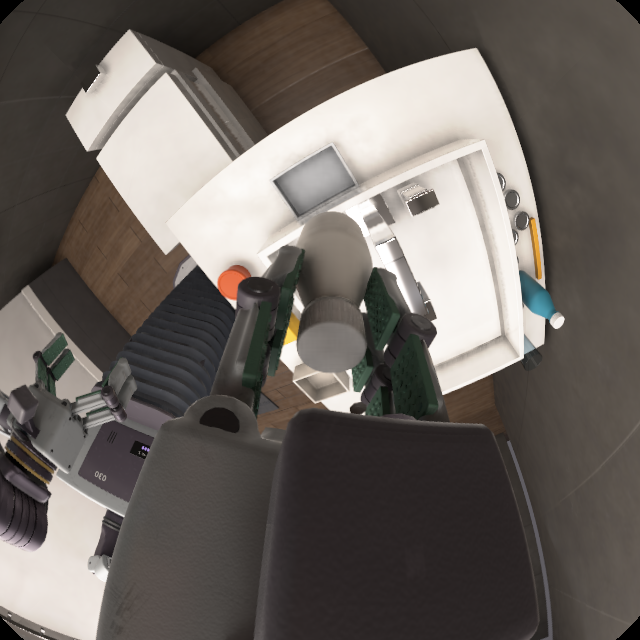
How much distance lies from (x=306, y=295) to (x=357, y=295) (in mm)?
24

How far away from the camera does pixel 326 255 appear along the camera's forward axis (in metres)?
0.13

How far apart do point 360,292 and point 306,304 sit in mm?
28

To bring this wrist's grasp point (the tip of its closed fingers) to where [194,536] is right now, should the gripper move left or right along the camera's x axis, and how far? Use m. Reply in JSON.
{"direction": "left", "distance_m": 0.023}

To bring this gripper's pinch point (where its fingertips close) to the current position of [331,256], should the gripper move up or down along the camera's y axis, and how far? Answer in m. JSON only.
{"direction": "up", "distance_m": 0.029}

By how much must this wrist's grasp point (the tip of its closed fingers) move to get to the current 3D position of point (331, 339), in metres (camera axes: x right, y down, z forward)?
(0.000, 0.011, -0.037)

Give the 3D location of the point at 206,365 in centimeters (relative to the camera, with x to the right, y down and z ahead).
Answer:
(-31.8, 12.7, 68.2)

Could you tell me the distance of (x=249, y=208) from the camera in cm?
50.3

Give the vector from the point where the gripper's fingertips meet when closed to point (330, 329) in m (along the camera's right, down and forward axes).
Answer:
(0.000, 0.007, -0.040)

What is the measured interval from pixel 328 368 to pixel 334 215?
0.12 metres

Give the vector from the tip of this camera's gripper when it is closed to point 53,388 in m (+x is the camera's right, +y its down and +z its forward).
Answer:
(-0.347, 0.091, 0.069)

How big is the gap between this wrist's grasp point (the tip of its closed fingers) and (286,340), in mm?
495

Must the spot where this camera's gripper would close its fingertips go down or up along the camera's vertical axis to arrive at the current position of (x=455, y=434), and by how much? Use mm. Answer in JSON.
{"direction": "down", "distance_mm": 19}

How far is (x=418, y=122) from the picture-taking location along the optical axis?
14.91 inches

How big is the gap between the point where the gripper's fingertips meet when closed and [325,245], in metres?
0.04

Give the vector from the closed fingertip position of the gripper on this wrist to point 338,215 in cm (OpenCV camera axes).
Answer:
(0.9, -7.2, 4.3)

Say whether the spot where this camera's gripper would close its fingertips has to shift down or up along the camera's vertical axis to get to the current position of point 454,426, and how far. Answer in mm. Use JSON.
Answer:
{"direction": "down", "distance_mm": 18}

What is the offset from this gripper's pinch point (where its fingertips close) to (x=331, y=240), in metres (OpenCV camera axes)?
(0.002, -0.041, 0.004)

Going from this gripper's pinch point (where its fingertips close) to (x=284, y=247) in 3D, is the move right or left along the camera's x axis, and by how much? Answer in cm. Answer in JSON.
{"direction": "left", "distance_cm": 2.2}

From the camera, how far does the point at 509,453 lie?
2172mm
